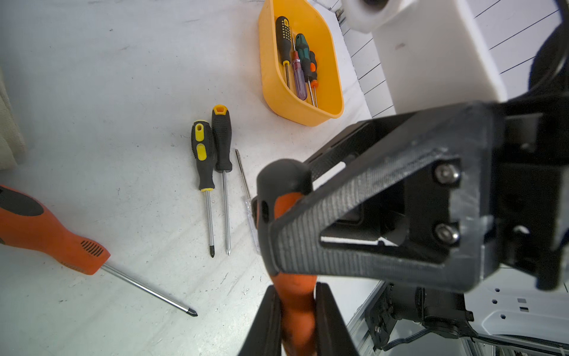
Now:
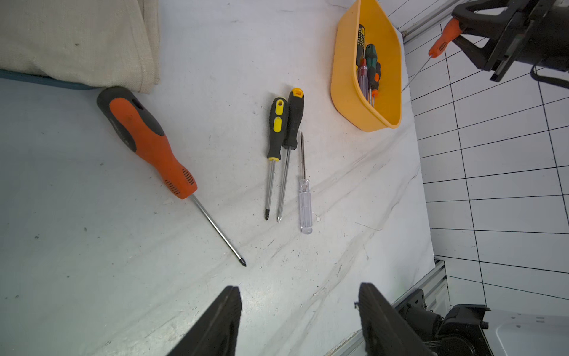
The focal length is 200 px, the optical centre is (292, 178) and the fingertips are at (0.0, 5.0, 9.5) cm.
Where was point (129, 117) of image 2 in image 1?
out of view
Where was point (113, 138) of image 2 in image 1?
out of view
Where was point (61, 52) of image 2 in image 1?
out of view
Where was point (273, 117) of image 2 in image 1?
[195, 145]
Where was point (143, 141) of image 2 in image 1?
[11, 230]
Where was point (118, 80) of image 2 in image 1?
out of view
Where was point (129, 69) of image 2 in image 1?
out of view
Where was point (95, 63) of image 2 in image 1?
out of view
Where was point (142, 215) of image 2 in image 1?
[42, 310]
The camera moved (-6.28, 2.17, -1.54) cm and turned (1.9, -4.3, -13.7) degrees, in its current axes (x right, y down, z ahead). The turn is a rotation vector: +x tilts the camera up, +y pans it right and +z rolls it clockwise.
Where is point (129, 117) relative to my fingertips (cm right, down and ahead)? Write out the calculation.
In image 1: out of view, so can't triangulate
Depth by eye ≈ 15.9 cm
Right of the camera ≈ -13.0 cm
Down from the camera ≈ -4.6 cm
From the fingertips = (right, down, depth) − fingertips = (-13.0, -4.6, 15.9) − (0.0, 5.0, 9.5) = (-13.0, -9.6, 6.4) cm
Is that point where the fingertips would close? no
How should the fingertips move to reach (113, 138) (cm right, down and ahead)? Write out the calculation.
In image 1: out of view, so can't triangulate
Depth by eye ≈ 17.4 cm
Right of the camera ≈ -15.7 cm
Down from the camera ≈ -3.2 cm
From the fingertips = (right, down, depth) − fingertips = (-15.7, -3.2, 17.4) − (0.0, 5.0, 9.5) = (-15.7, -8.2, 7.9) cm
Is that point where the fingertips would close? no
